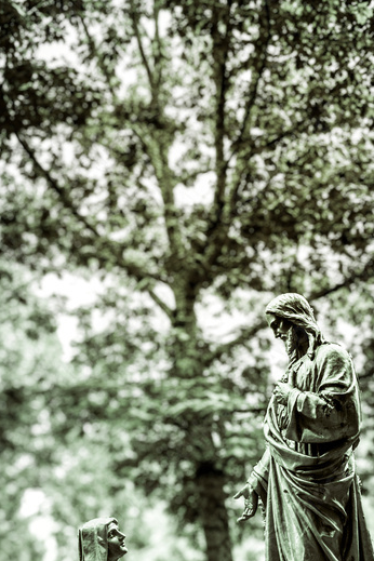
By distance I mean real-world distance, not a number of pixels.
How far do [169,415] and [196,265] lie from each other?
7.27 ft

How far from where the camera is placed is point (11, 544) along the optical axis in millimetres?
18188

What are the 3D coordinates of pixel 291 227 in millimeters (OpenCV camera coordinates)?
(1459, -733, 12194)

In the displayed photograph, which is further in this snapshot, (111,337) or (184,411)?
(111,337)

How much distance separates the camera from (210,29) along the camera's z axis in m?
12.0

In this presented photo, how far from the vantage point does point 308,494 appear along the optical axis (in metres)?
6.27

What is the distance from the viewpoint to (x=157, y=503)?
16425 millimetres

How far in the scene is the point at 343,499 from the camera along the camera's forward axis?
250 inches

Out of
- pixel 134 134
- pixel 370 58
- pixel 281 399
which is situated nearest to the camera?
pixel 281 399

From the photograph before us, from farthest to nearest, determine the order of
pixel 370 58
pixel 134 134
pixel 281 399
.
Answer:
pixel 134 134 → pixel 370 58 → pixel 281 399

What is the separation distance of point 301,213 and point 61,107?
385 centimetres

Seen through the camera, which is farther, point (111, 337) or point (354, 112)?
point (111, 337)

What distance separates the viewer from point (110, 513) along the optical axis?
16.5 metres

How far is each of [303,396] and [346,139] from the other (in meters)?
6.34

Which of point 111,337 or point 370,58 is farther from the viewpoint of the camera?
point 111,337

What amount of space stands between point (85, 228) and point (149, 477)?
160 inches

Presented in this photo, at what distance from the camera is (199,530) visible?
45.4 ft

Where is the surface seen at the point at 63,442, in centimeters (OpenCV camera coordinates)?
(-215, 282, 1495)

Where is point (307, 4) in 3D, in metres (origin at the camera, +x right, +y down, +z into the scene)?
(1.51, -3.42, 11.09)

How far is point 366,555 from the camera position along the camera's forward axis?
20.6 ft

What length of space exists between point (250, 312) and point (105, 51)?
14.7ft

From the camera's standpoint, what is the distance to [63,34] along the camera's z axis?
1262 cm

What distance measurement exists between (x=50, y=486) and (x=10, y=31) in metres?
9.67
